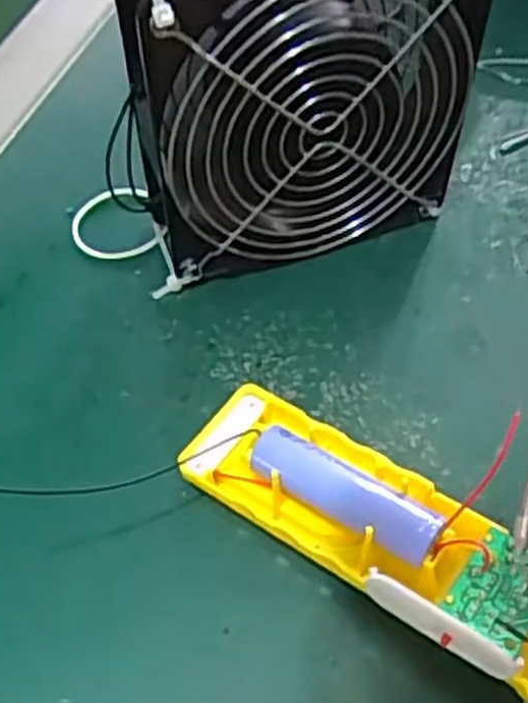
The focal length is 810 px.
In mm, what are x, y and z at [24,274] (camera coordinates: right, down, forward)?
(-102, -32, 349)

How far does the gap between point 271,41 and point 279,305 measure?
0.104 m

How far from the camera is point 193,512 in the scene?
0.284 meters

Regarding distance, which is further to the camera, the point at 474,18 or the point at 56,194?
the point at 56,194

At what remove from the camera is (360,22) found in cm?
27.3

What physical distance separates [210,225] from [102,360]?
0.222 feet

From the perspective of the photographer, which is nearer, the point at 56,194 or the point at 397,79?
the point at 397,79

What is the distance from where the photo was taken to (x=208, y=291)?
34.1 centimetres

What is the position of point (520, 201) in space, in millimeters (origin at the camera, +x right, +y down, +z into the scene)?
(111, -64, 366)

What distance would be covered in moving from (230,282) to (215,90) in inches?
3.56

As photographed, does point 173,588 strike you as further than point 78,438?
No

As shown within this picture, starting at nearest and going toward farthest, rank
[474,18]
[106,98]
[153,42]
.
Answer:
[153,42] < [474,18] < [106,98]

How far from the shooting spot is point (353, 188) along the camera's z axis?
328 mm

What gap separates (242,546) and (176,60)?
15.8 cm

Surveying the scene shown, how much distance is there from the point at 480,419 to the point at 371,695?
0.111 metres

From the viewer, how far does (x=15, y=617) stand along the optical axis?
26.5cm

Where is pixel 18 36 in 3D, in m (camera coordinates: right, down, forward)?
(-0.123, -0.155, 0.425)

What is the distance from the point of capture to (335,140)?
30.6 cm

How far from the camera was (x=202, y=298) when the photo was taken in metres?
0.340

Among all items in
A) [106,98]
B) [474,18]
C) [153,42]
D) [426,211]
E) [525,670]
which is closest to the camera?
[525,670]

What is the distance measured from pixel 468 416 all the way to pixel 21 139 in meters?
0.247

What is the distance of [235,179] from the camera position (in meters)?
0.305

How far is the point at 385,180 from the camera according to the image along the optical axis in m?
0.331
